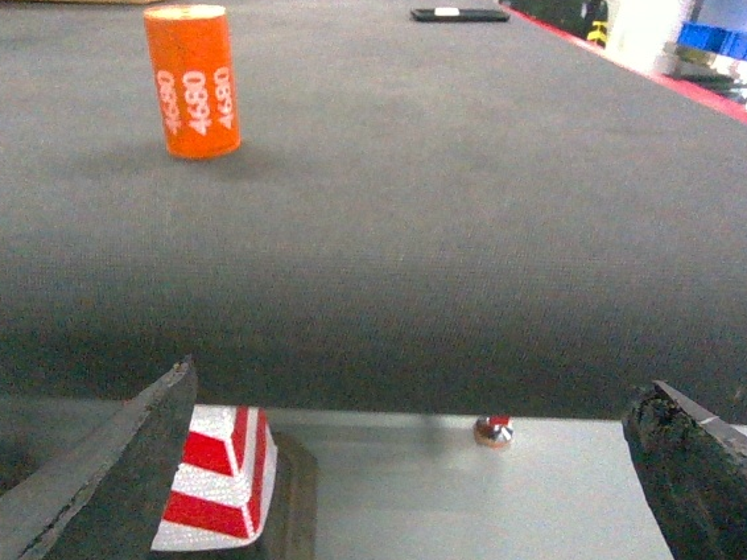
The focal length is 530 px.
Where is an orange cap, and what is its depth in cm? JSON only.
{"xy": [188, 37], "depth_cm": 28.5}
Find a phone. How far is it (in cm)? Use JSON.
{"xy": [432, 15], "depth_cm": 93.5}
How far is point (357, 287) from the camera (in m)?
0.230
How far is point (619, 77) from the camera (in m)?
0.570
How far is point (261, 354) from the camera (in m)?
0.229
